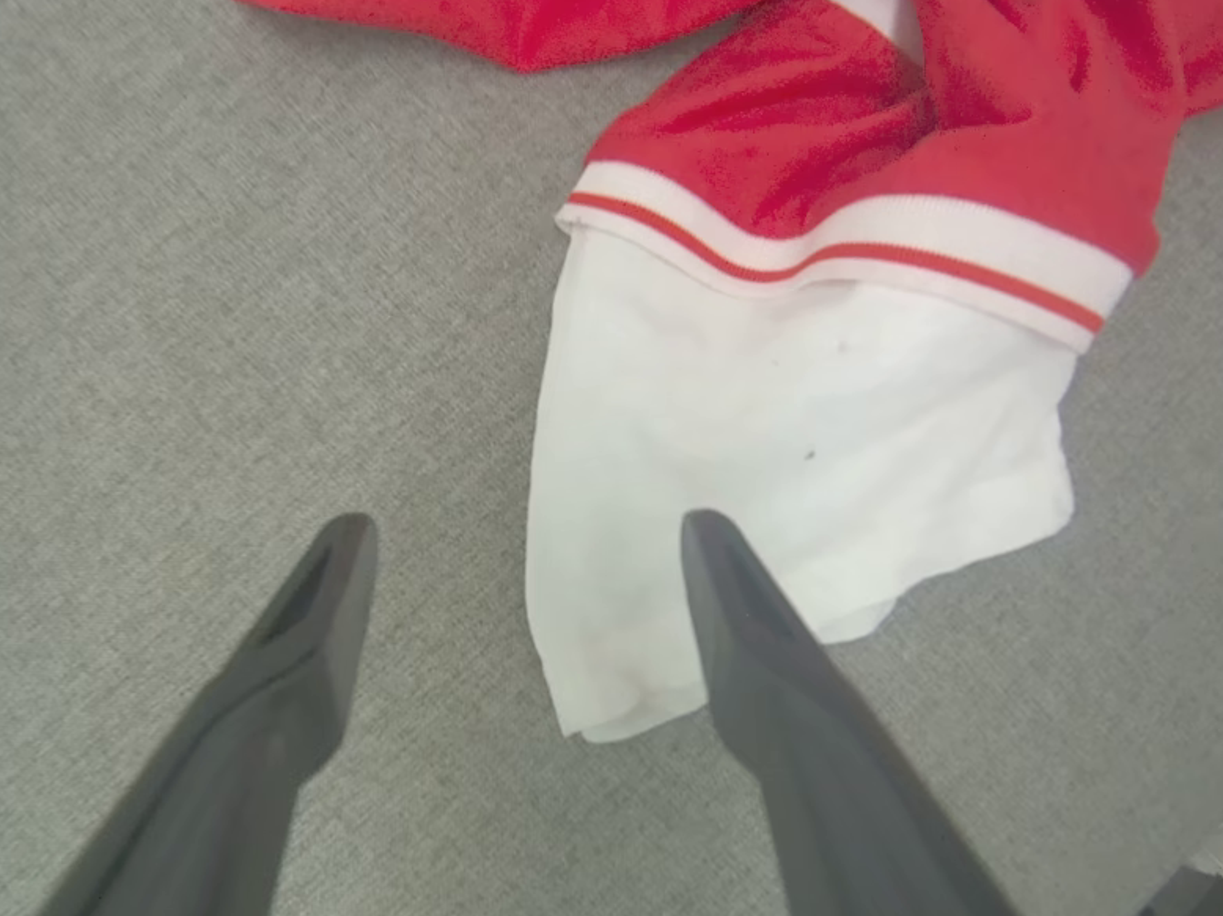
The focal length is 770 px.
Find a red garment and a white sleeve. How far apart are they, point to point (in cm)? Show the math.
Red garment: pixel (811, 156), depth: about 18.2 cm
White sleeve: pixel (833, 407), depth: about 17.4 cm
Offset in the image plane: about 6.1 cm
Depth offset = 18.2 - 17.4 = 0.8 cm
Straight-line distance = sqrt(offset in the image plane^2 + depth offset^2) = sqrt(6.1^2 + 0.8^2) = 6.2 cm
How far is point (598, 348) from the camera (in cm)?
18.7
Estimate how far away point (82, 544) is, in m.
0.19
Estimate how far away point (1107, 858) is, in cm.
19.1
